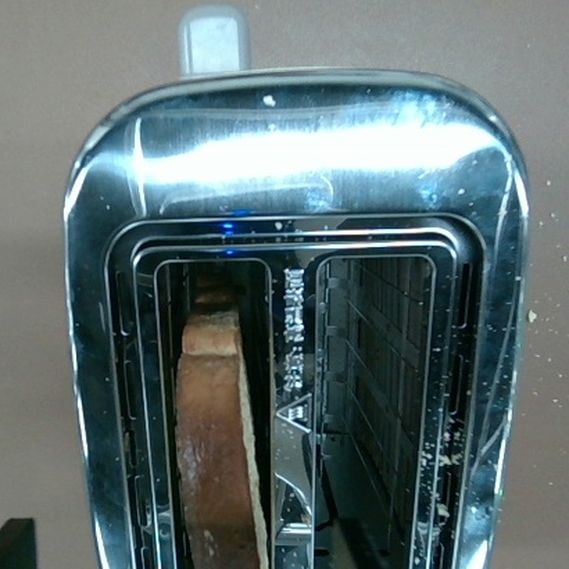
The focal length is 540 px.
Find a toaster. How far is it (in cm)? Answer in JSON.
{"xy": [355, 197], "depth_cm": 16.1}
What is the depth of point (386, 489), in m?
0.23
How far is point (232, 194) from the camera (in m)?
0.16
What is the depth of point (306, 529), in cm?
19.8
